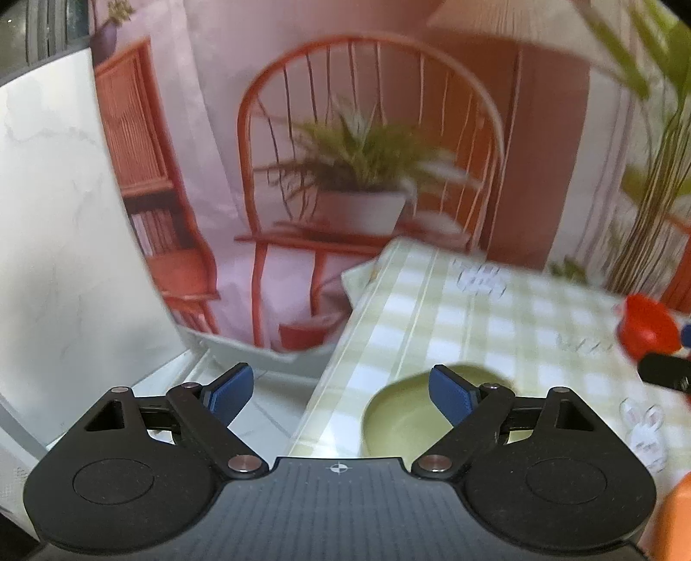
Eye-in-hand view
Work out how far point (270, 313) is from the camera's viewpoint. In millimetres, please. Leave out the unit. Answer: 604
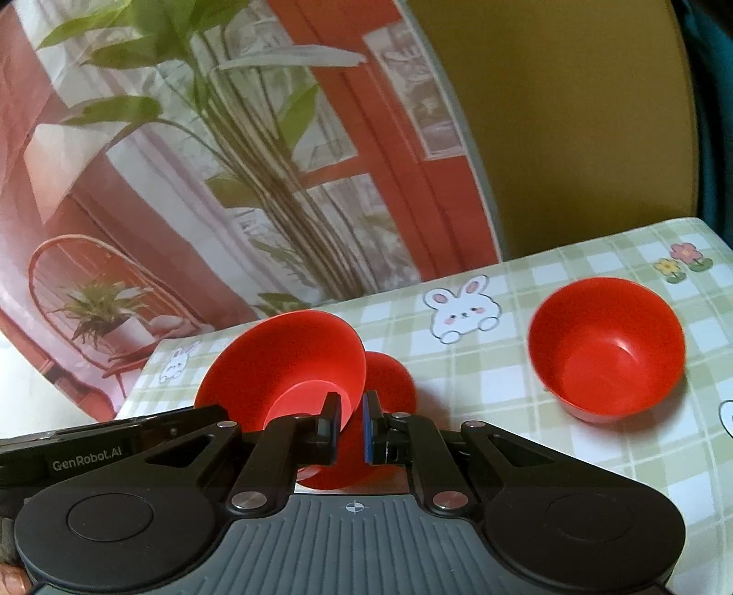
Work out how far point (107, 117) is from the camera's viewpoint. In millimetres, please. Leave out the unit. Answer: 295
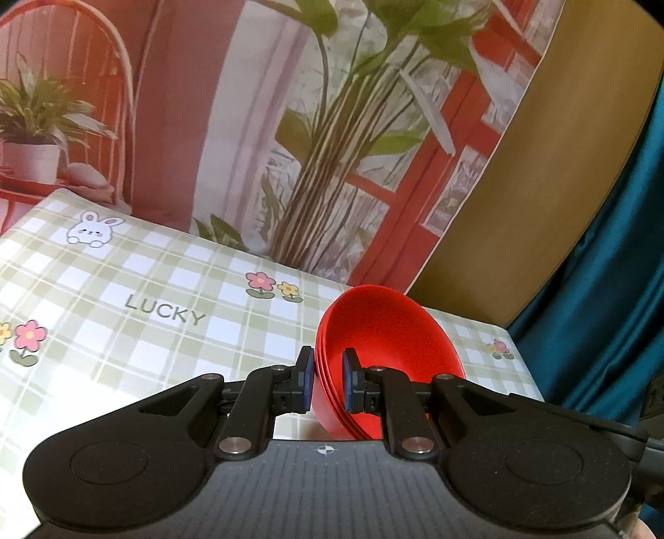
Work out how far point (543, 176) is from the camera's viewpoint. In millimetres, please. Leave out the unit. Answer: 402
